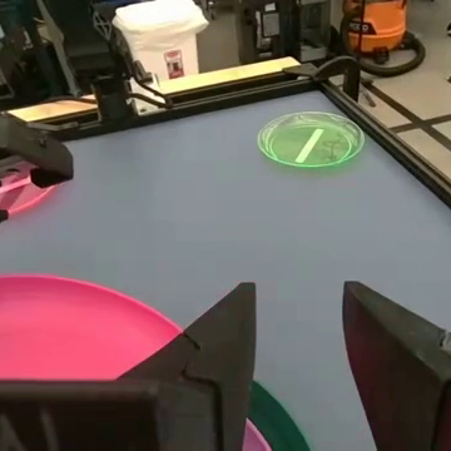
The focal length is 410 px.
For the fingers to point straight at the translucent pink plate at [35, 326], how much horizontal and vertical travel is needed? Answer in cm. left 15 / down 9
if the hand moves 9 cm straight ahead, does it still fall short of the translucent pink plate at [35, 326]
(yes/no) Yes.
